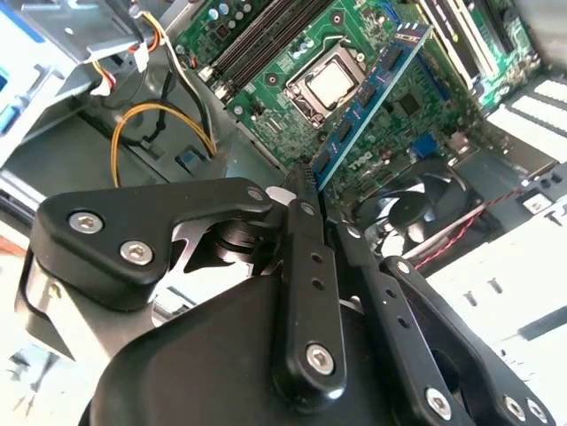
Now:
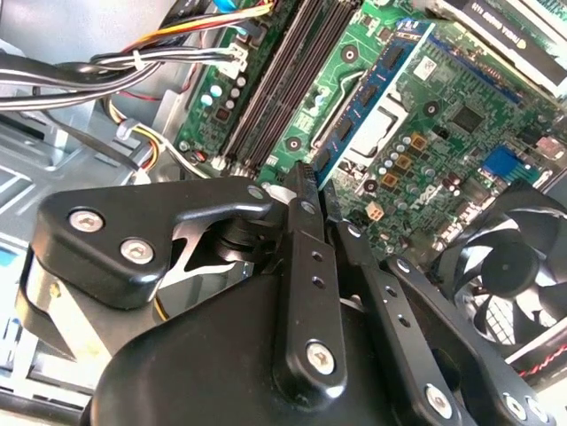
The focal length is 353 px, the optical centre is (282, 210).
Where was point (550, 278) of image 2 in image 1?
[434, 215]
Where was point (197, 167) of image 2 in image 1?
[186, 73]
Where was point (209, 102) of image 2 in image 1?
[215, 16]
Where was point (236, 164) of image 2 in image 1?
[220, 80]
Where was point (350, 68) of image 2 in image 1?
[334, 30]
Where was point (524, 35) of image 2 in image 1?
[458, 31]
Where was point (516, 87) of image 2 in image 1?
[446, 78]
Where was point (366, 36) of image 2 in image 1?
[353, 9]
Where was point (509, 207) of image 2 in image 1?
[422, 171]
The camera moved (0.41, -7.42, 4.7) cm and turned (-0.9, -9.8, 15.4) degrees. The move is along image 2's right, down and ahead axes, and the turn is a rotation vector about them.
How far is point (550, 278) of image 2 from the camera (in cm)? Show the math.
Match in image 1: (434, 215)
Lens distortion: small
With the camera's turn undone = (434, 215) rotated by (0.9, 9.8, -15.4) degrees = (506, 157)
Shift in y = 157 - 278 = -121 px
Pixels from centre = 157 - 210 = -53 px
Depth = (focal length × move down - pixels from centre × move ahead) / shift = (353 × (-7.42) - (-53) × 4.7) / (-121) = (-2619.26 - (-249.1)) / (-121) = -2370.16 / (-121) = 19.6 cm
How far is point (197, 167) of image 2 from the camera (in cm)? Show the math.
Match in image 1: (186, 73)
Lens distortion: small
With the camera's turn undone = (186, 73) rotated by (0.9, 9.8, -15.4) degrees = (215, 94)
Shift in y = 94 - 167 = -73 px
Pixels from centre = 94 - 210 = -116 px
Depth = (focal length × move down - pixels from centre × move ahead) / shift = (353 × (-7.42) - (-116) × 4.7) / (-73) = (-2619.26 - (-545.2)) / (-73) = -2074.06 / (-73) = 28.4 cm
